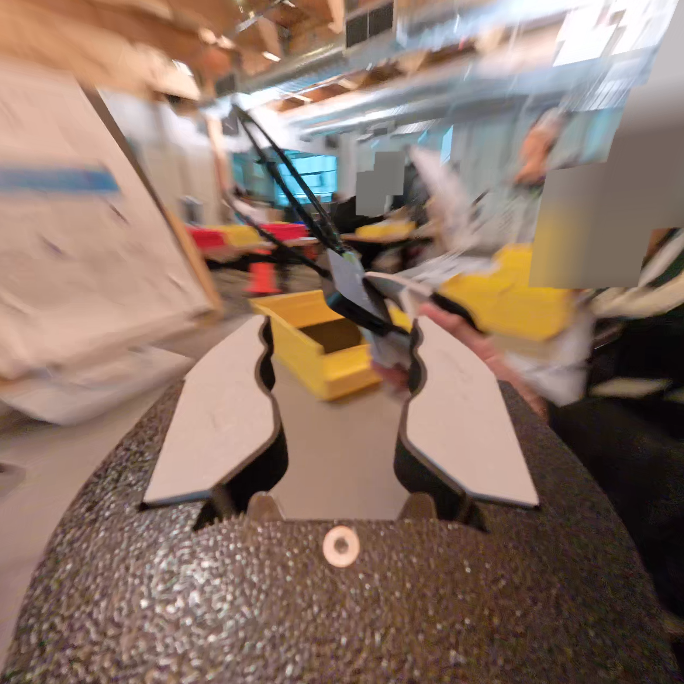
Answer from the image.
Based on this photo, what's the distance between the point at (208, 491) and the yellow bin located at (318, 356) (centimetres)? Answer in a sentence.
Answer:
The yellow bin located at (318, 356) lies at a distance from the point at (208, 491) of about 36.5 cm.
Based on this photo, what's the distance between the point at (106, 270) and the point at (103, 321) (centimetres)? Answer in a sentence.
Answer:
The point at (103, 321) lies at a distance from the point at (106, 270) of about 8.3 cm.
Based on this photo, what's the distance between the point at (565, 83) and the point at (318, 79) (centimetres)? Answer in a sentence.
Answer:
The point at (318, 79) lies at a distance from the point at (565, 83) of about 376.9 cm.
